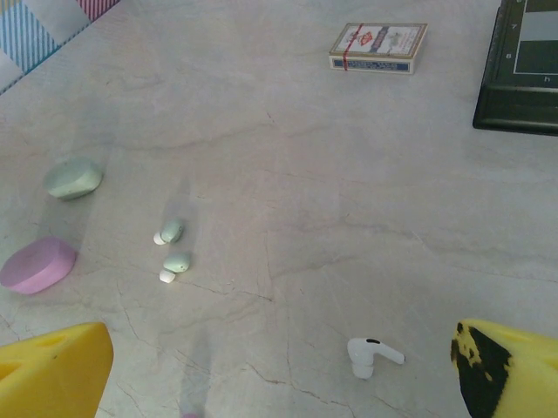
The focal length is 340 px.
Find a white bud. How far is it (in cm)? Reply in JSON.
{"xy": [370, 355], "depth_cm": 19.8}
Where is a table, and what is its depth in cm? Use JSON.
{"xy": [349, 174], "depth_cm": 29.0}
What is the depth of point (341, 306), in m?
0.230
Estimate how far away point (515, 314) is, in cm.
20.0
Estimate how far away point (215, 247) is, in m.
0.285
